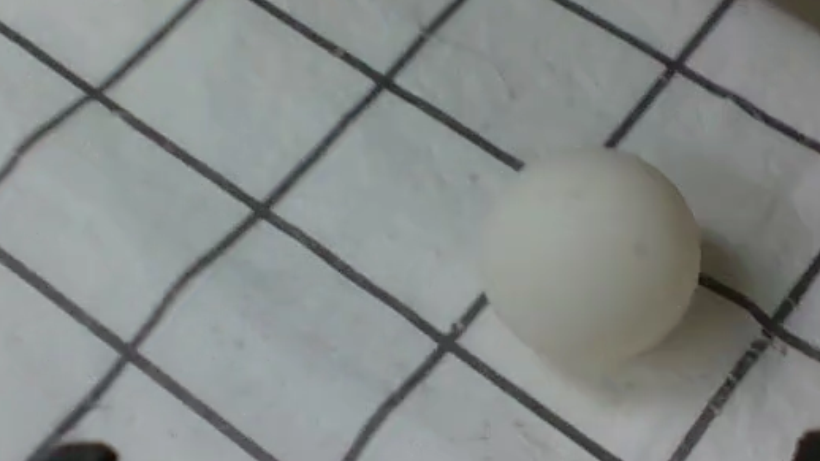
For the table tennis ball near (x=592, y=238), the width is 0.039 metres.
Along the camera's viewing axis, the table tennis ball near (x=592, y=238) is 0.249 metres out.
